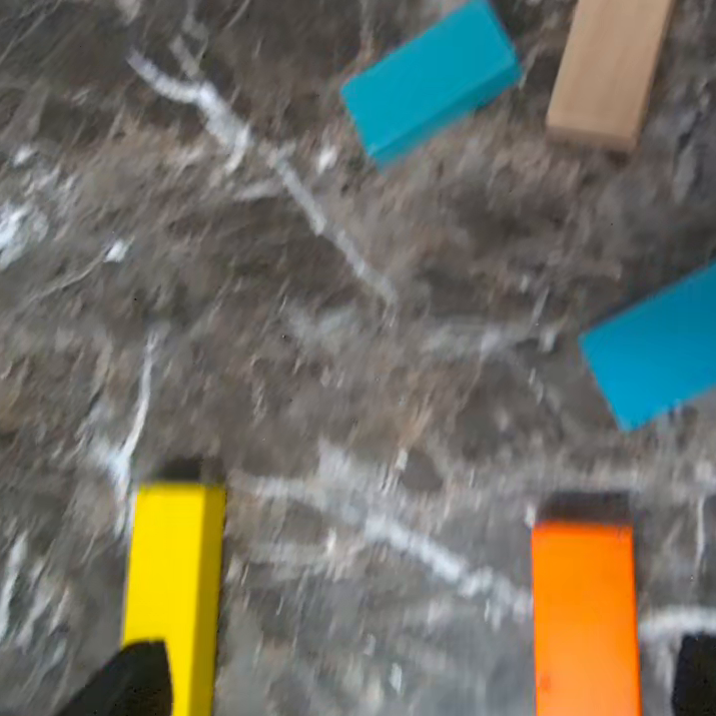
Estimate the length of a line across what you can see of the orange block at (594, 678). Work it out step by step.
Real size ≈ 2.9 cm
Edge pixels: (535, 680), (641, 677)
Size in pixels = √((641 - 535)² + (680 - 677)²) = 106 px
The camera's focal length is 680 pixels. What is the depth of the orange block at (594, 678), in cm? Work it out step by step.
Distance = focal length × real size / size in pixels = 680 × 2.9 / 106 = 18.6 cm
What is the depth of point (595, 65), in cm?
22.1
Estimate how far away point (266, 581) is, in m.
0.24
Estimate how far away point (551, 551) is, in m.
0.20
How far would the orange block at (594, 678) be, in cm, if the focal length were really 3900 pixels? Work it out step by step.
Distance = focal length × real size / size in pixels = 3900 × 2.9 / 106 = 106.7 cm
